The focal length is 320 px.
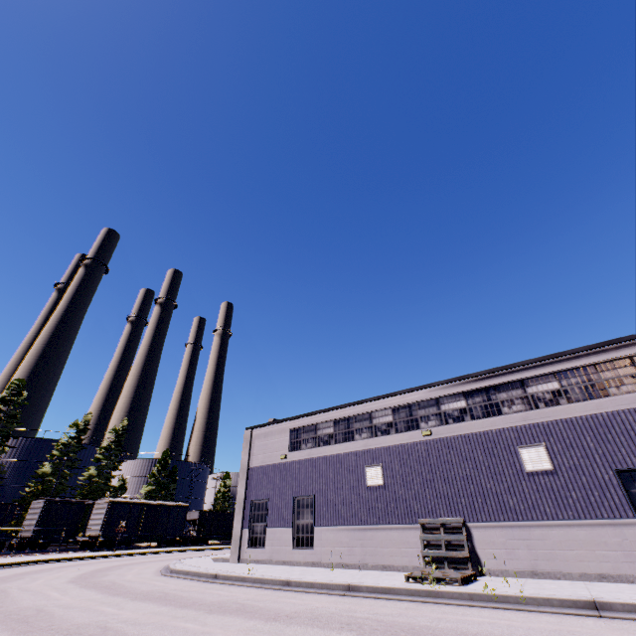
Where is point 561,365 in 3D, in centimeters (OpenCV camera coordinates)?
(1063, 206, 1386)

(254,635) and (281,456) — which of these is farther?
(281,456)

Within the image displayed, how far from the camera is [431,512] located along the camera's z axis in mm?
14266

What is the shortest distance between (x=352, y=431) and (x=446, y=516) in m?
6.24

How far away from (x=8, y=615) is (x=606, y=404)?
2040 cm

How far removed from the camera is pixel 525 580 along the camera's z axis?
11.1 m

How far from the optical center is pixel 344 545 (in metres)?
15.8

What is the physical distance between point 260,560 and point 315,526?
13.9 feet

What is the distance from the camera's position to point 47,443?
151 ft

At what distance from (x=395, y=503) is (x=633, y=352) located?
11.9 meters

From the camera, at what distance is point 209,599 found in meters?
10.2

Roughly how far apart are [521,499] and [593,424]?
13.3 feet

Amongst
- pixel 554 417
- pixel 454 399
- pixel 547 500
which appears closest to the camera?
pixel 547 500

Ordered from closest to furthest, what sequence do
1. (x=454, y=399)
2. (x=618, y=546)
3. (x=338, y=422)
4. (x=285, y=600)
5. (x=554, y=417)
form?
1. (x=285, y=600)
2. (x=618, y=546)
3. (x=554, y=417)
4. (x=454, y=399)
5. (x=338, y=422)

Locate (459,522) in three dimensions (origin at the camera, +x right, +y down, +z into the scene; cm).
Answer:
(592, 853, 1329)

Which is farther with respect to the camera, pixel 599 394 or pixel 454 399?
pixel 454 399

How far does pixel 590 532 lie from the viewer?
11164 millimetres

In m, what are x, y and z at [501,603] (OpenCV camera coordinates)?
(5.02, 7.83, 8.71)

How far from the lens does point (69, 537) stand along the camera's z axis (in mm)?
36062

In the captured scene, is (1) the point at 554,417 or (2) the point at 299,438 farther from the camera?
(2) the point at 299,438

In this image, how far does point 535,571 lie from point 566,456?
4.31 metres

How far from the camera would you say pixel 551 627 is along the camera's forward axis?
6.81 m

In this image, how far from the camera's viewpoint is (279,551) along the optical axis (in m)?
17.7
